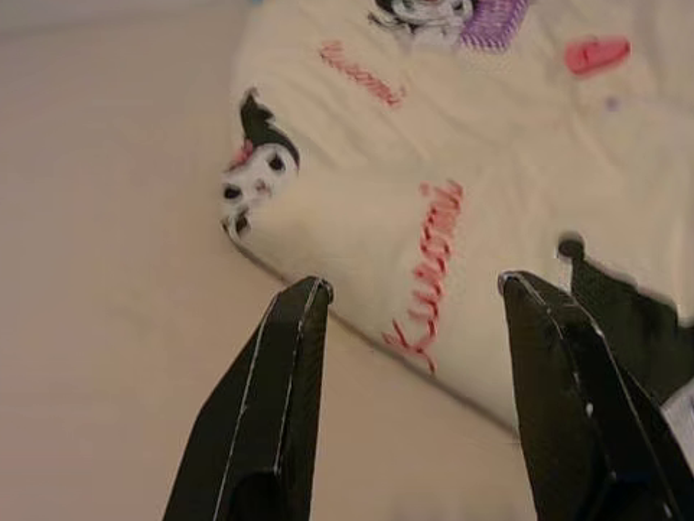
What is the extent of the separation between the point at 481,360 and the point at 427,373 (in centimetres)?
4.2

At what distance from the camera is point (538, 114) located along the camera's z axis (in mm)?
595

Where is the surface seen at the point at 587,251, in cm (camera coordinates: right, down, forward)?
(16.2, -0.6, 39.0)

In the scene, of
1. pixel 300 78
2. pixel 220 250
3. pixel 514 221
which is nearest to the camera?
pixel 514 221

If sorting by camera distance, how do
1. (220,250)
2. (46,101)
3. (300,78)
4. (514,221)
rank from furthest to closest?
1. (46,101)
2. (300,78)
3. (220,250)
4. (514,221)

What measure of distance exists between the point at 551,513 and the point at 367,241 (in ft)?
1.138

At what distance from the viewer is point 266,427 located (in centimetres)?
7.3

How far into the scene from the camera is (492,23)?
0.724 meters

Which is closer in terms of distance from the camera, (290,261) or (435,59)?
(290,261)

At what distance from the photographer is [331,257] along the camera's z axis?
426mm

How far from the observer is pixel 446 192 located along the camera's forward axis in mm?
439

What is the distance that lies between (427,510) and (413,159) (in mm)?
322

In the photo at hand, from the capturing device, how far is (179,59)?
0.800 metres

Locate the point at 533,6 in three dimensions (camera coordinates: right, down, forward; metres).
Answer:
(0.238, -0.325, 0.735)

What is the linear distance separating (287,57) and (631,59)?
38.7 centimetres

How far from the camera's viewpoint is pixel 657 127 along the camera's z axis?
1.439 ft

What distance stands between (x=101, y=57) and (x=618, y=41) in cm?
69.2

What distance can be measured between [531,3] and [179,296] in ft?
1.895

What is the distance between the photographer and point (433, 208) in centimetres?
43.2

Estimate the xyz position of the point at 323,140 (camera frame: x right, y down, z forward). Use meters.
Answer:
(-0.022, -0.118, 0.585)

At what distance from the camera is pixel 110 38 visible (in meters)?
0.898

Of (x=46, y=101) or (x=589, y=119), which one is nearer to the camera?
(x=589, y=119)

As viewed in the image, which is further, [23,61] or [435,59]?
[23,61]
